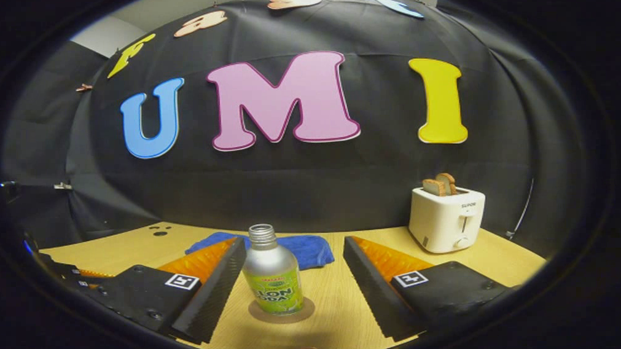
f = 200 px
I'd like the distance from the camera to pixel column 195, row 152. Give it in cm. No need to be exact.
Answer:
50 centimetres
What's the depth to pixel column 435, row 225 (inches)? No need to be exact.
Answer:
13 inches
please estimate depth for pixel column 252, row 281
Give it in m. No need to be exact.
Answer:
0.19 metres
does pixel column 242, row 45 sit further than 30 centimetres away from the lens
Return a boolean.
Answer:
True
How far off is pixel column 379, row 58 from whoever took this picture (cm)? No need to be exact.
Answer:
43 centimetres
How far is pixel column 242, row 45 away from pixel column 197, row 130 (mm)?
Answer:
327 millimetres
